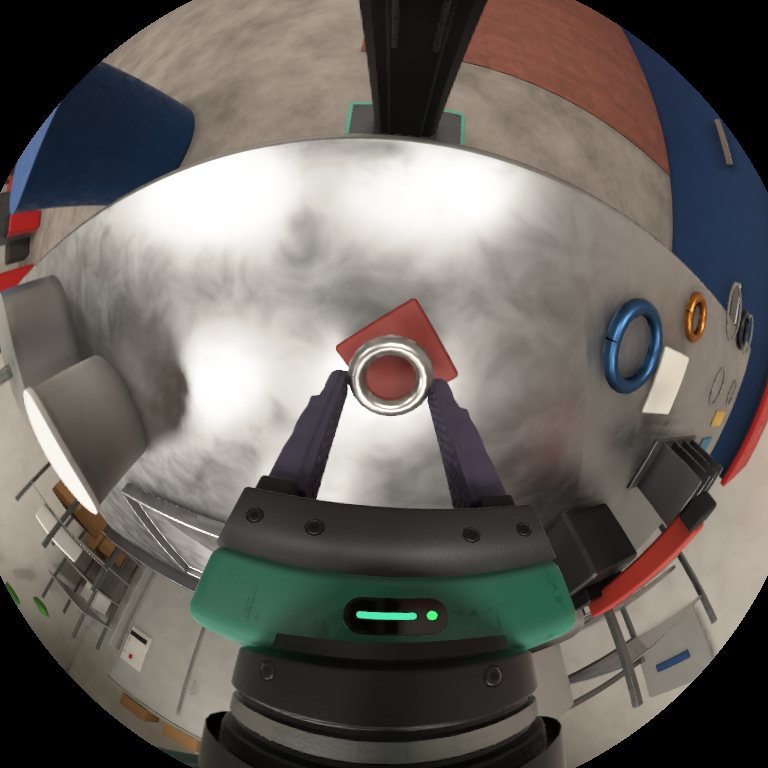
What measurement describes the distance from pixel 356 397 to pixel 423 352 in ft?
0.163

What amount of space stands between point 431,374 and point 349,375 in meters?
0.049

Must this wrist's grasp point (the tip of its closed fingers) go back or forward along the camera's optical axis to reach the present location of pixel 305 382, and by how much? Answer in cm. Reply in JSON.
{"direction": "forward", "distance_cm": 3.8}

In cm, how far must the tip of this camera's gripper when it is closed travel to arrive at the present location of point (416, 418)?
6.2

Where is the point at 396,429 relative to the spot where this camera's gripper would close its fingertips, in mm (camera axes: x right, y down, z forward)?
(8, 38, 55)

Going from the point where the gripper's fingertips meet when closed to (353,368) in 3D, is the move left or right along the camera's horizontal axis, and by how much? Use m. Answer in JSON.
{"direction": "left", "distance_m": 0.021}

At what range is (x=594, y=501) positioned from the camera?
282 millimetres

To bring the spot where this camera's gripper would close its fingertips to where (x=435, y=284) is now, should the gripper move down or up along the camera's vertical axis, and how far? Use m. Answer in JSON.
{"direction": "up", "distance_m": 0.072}

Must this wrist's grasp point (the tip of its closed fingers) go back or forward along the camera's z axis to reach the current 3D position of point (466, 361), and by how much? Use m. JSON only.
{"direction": "forward", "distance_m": 0.027}

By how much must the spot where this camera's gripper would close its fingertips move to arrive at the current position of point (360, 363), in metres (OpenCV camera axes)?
(-0.017, -0.013, -0.019)

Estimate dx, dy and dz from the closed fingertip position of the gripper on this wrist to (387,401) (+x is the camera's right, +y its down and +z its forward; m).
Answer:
(-0.001, 0.010, -0.005)

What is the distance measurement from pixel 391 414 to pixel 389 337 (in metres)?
0.049

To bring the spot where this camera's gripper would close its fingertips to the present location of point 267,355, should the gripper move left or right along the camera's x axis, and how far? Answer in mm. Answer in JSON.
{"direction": "left", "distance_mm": 99}

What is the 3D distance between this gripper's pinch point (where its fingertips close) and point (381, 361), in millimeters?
28

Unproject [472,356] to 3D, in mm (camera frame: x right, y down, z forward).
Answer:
(69, -22, 194)

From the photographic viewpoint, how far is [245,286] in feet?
0.567

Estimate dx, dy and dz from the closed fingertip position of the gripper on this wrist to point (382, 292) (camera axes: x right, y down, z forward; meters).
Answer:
(-0.004, -0.066, 0.007)

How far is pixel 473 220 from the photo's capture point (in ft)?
0.494

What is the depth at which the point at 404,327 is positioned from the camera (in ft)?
0.587

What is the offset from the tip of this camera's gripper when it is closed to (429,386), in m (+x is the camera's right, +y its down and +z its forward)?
(0.024, 0.000, -0.012)
